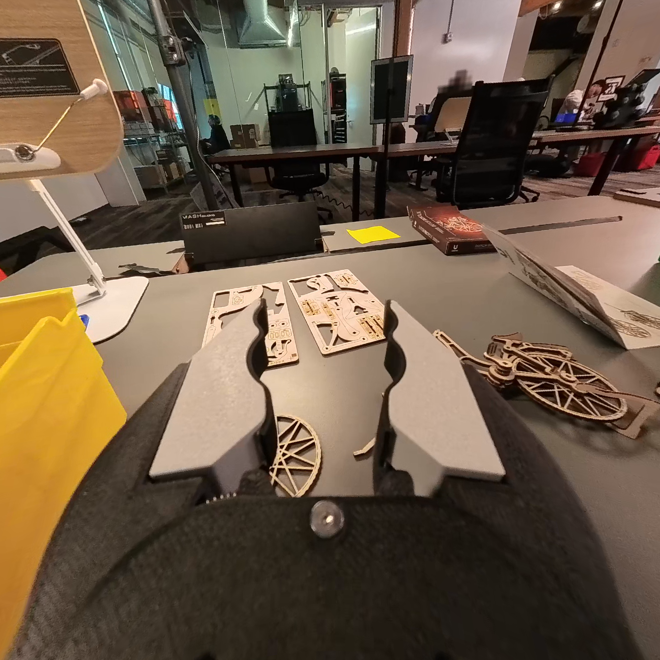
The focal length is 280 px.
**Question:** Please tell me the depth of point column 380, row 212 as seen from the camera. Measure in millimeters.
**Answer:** 2304 millimeters

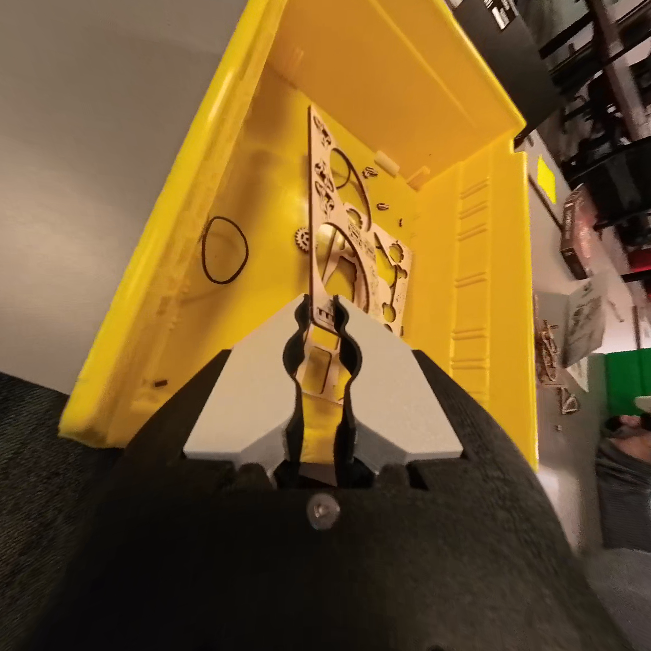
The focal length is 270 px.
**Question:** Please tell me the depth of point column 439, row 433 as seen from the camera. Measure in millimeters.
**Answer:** 68 millimeters

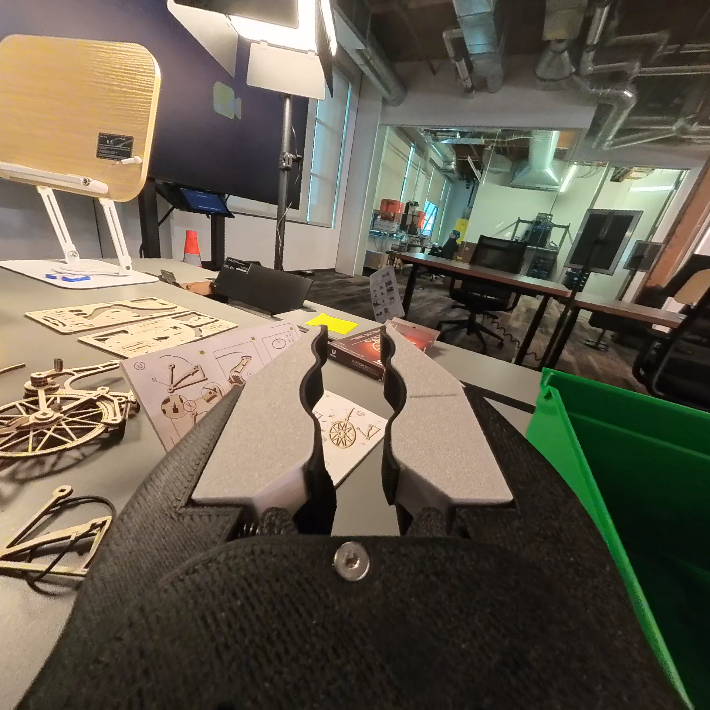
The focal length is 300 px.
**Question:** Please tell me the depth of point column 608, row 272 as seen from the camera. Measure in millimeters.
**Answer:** 1555 millimeters

